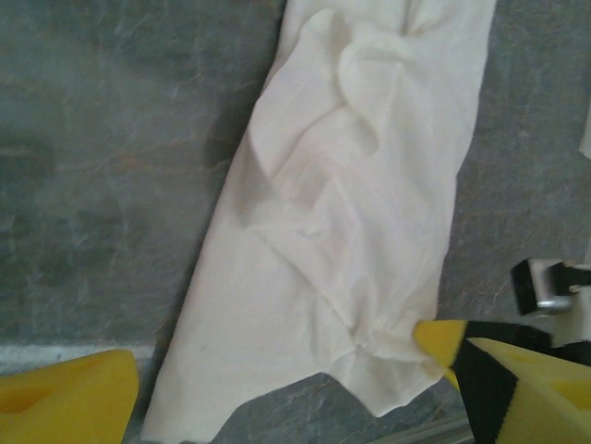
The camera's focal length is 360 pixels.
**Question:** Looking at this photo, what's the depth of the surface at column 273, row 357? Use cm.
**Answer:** The surface at column 273, row 357 sits about 22.8 centimeters away.

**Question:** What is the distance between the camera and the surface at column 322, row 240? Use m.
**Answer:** Looks like 0.228 meters.

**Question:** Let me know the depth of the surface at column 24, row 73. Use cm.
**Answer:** It's 14.1 centimeters away.

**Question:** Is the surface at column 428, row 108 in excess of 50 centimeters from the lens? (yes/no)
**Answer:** no

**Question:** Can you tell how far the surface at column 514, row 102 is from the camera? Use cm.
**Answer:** I'd estimate 39.4 centimeters.

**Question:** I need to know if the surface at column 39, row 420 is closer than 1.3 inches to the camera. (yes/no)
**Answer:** no

